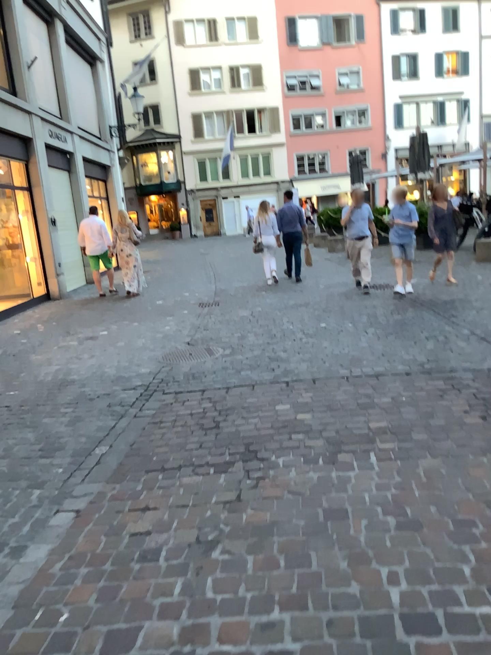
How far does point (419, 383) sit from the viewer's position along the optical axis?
3.88 metres

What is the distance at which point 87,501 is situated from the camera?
2758mm

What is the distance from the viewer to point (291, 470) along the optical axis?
277cm

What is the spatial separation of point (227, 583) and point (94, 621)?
1.56ft

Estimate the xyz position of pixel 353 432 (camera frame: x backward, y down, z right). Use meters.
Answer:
(-3.17, 0.65, 0.63)

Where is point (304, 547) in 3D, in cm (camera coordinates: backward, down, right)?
(-212, 89, 23)

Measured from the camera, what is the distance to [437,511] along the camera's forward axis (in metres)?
2.28

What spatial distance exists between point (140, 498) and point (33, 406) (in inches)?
78.0

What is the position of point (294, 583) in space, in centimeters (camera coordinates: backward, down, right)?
(-193, 93, 18)

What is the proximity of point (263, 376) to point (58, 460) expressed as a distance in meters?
1.79

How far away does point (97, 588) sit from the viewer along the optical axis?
81.0 inches

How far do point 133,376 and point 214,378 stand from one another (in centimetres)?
83

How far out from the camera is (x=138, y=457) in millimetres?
3197

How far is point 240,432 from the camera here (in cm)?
337

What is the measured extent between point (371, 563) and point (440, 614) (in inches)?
12.7

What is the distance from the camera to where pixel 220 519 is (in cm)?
241

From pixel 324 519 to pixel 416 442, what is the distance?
2.90 feet

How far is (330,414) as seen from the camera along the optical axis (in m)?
3.48
